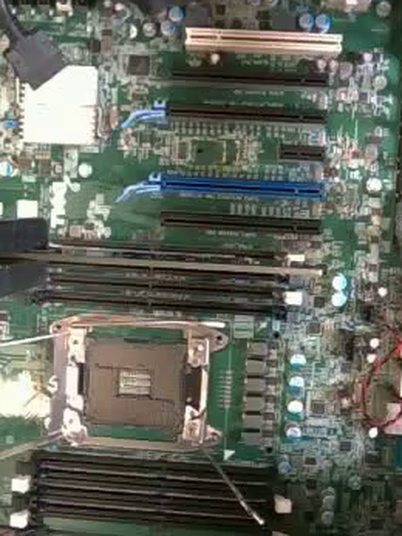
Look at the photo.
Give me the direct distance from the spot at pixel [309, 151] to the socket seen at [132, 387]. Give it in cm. About 16.7 cm
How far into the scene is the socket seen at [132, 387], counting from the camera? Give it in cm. About 35.8 cm
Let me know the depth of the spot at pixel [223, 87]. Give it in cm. About 33.1 cm
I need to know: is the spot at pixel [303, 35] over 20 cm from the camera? Yes
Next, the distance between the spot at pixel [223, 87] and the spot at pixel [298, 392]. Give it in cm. About 17.7 cm
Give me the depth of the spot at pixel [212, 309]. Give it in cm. About 34.9 cm
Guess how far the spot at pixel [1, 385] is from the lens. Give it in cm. About 36.1 cm
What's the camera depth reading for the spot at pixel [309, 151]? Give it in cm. About 32.9 cm
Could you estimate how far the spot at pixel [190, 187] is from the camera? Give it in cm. About 33.4 cm
